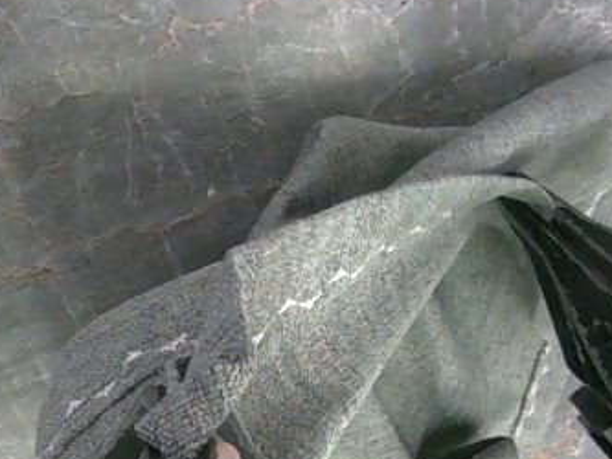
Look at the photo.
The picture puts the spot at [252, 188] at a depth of 31.2 centimetres.
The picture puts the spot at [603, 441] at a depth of 27.6 centimetres.
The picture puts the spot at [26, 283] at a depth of 27.2 centimetres.
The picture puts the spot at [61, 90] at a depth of 26.4 centimetres.
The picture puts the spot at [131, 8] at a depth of 27.0 centimetres.
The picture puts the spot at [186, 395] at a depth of 12.4 centimetres.
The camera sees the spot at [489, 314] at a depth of 35.0 centimetres.
